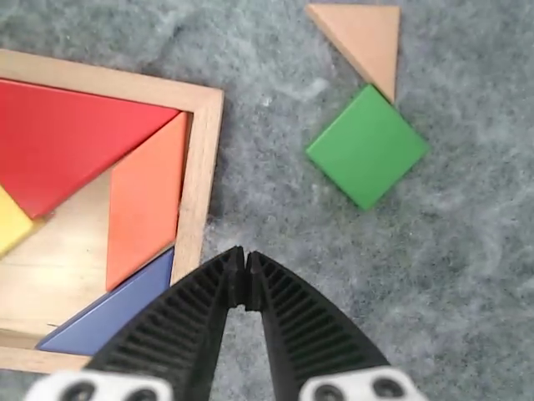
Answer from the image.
Q1. If we keep only the pixel columns to the right of the red triangle located at (62, 137)'s center, is the green square's center kept?
A1. yes

Q2. To switch this shot from landscape to portrait, suppose you rotate it a quarter turn to the right, clockwise. Would the red triangle located at (62, 137) then sit above or below the green square?
A2. above

Q3. Of left or right, which half of the picture contains the part of the square wooden tray located at (52, 275)?
A3. left

